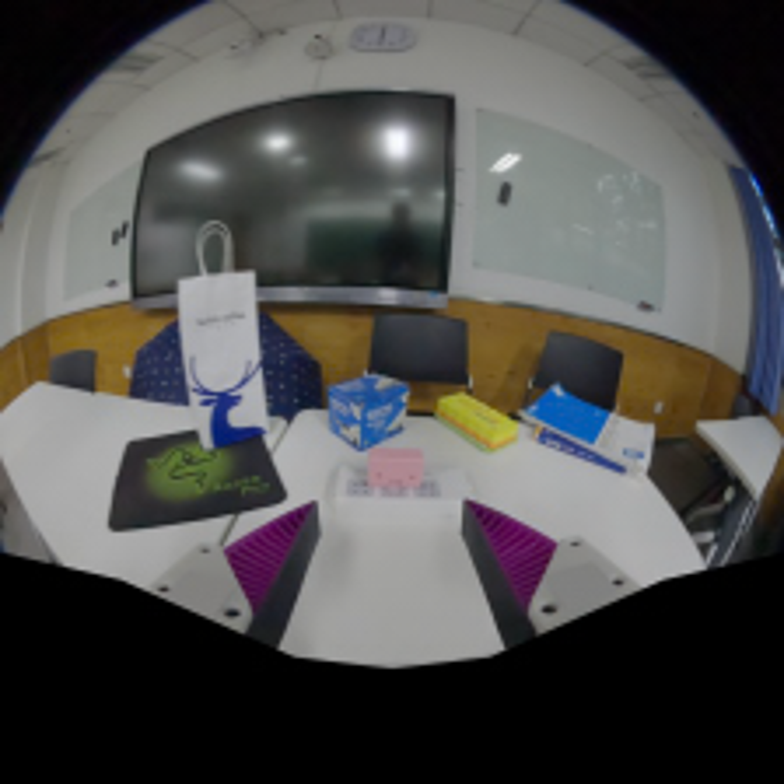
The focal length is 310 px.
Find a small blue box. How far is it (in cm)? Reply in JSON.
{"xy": [365, 411], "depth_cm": 47.9}
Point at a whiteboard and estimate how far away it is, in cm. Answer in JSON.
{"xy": [575, 215], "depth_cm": 125.6}
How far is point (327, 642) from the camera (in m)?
0.201
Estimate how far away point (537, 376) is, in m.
1.371
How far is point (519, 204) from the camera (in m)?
1.268
